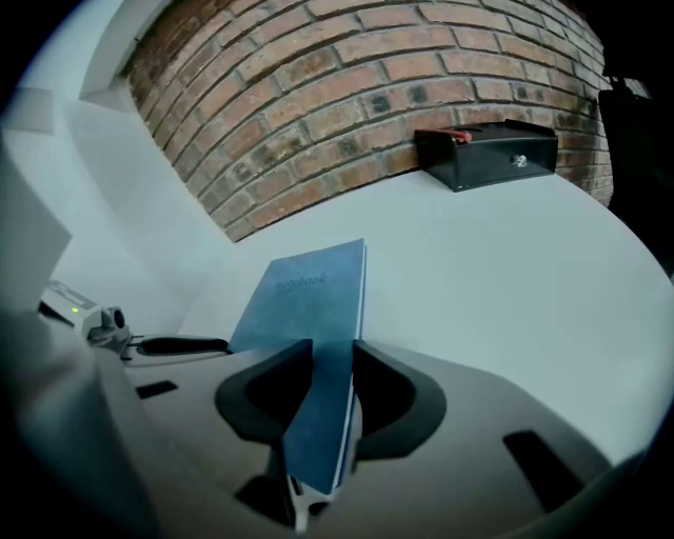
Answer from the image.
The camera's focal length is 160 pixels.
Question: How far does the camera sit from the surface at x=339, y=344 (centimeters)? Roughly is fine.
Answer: 12 cm

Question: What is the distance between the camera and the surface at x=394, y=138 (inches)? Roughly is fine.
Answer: 10 in

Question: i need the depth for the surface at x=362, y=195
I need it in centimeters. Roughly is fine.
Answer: 29 cm

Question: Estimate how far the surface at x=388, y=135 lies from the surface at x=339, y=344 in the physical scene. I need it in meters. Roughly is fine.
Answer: 0.35 m

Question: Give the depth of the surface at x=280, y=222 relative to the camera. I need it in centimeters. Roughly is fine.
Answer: 38 cm

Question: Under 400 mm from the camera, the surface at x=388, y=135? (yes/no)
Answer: Yes

